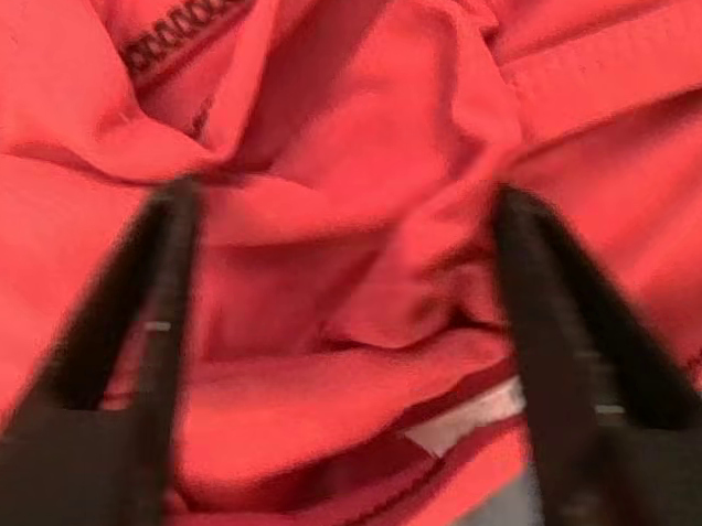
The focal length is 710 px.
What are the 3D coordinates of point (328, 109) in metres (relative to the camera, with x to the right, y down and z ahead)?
(-0.004, -0.025, 0.117)

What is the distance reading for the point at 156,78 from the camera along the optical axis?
0.389 feet

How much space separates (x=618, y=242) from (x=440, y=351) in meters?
0.035

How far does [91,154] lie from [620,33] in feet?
0.274

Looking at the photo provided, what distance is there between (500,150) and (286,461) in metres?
0.065

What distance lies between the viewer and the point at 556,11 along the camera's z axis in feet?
0.359

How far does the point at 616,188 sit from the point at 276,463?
0.244ft

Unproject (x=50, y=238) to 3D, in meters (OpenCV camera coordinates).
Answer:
(-0.051, -0.004, 0.116)

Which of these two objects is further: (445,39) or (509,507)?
(509,507)

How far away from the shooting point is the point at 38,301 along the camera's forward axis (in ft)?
0.395

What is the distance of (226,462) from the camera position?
4.94 inches

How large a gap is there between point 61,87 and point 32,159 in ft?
0.047

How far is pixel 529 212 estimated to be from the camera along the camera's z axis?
10.8 centimetres

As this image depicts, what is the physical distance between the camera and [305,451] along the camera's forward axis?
4.94 inches

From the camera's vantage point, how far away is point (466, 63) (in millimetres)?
108

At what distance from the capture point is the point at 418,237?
0.381 feet

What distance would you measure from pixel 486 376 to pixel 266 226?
0.048 meters

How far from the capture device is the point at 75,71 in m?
0.111

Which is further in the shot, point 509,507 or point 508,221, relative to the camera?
point 509,507

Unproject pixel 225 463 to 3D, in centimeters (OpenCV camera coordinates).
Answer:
(-2.3, 3.5, 12.6)

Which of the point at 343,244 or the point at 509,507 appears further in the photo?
the point at 509,507
